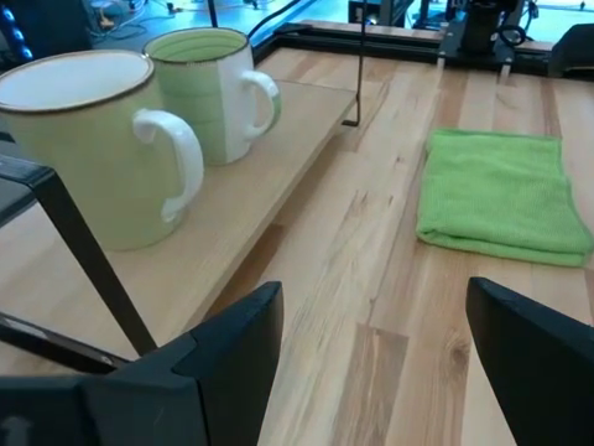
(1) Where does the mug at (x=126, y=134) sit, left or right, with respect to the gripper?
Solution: left
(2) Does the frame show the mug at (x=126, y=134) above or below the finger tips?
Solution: above
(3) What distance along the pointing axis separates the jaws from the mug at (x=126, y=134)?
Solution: 154 mm
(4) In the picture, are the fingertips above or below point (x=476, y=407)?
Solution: above
